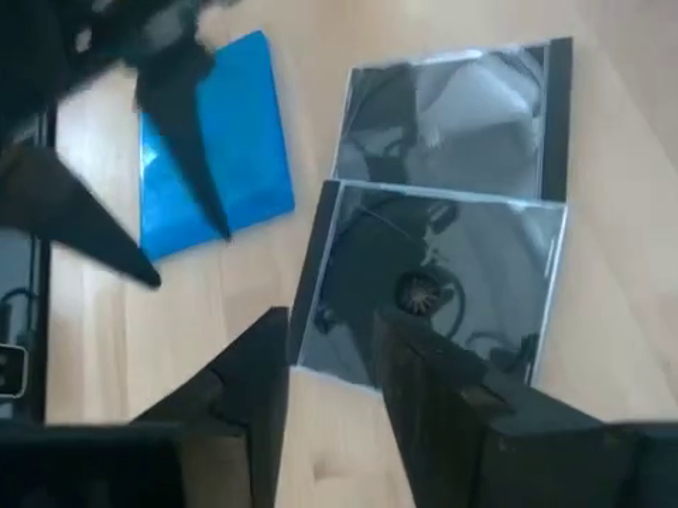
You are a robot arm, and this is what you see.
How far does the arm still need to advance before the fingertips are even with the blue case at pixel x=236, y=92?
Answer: 30.6 cm in the pointing direction.
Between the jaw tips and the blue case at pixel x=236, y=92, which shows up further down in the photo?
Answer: The jaw tips are further down in the photo.
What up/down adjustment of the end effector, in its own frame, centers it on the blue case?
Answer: Move 4.8 cm up.
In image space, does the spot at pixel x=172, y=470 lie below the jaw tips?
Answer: Yes.
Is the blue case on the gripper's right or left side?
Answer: Going by the photo, left.
